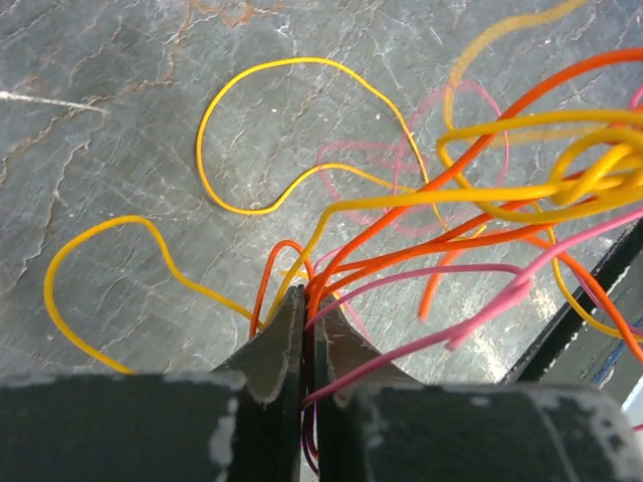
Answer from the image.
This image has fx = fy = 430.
Of the point at [250, 358] and the point at [530, 143], which is a longer way from the camera?
=> point at [530, 143]
Now find how far the point at [443, 377] is from the point at [187, 162]. I need it in inches. Number only.
=> 8.5
the point at [140, 76] vs the point at [331, 110], which is further away
=> point at [331, 110]
Which is further into the scene, the point at [443, 377] or the point at [141, 189]?
=> point at [443, 377]
I want to know how far the point at [530, 143] is from the point at [250, 358]. I need it in inches. Number only.
=> 11.6
